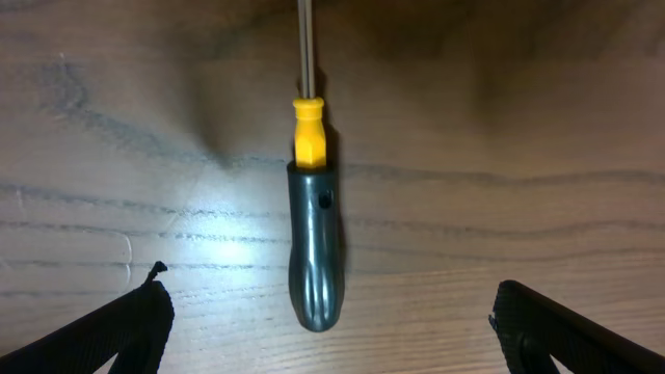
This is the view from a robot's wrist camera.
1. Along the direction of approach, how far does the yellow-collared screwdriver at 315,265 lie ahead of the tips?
Only counting the approach direction, the yellow-collared screwdriver at 315,265 is forward of the fingertip plane by 1.3 in.
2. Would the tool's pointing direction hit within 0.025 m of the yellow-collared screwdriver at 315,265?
yes
